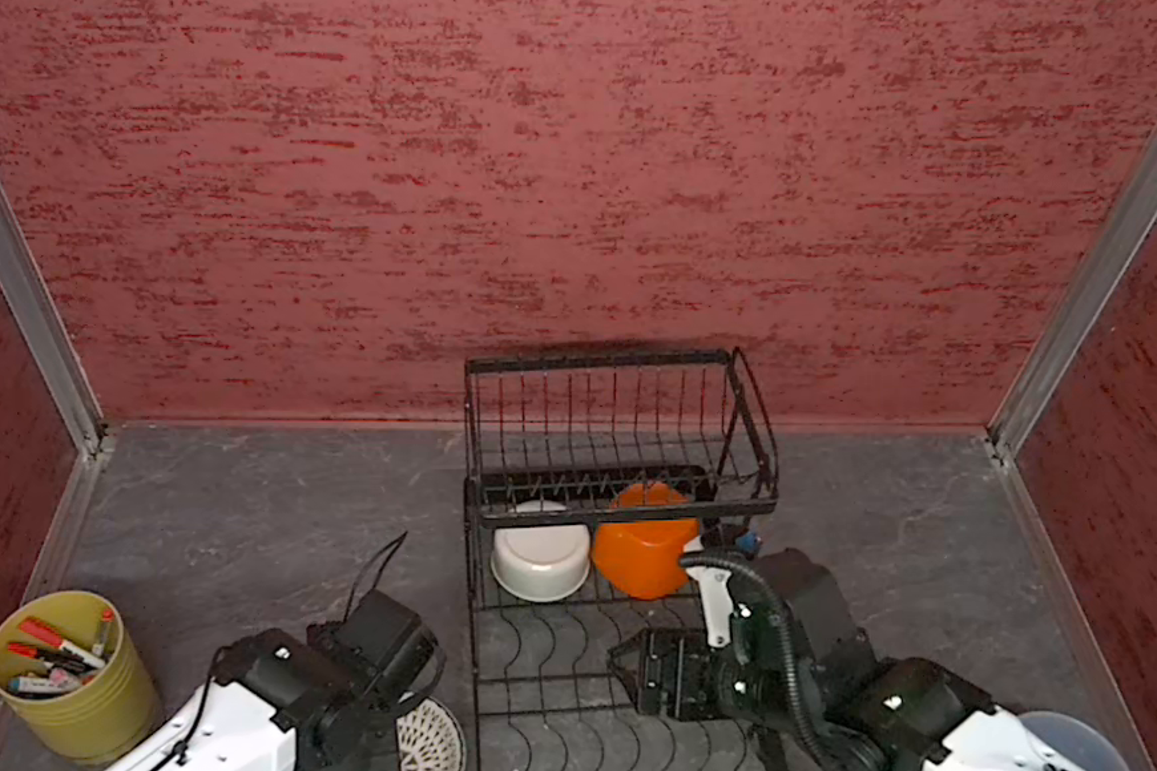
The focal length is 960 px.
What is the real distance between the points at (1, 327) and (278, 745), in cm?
77.9
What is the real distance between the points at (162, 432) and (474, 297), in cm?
44.7
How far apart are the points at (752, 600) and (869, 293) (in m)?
0.640
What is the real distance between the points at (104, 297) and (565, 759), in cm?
74.5
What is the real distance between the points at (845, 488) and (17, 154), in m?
0.999
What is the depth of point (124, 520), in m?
1.147
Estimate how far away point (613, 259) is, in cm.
107.0
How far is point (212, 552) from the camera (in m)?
1.109
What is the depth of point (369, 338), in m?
1.166
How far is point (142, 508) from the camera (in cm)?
115.8
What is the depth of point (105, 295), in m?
1.119
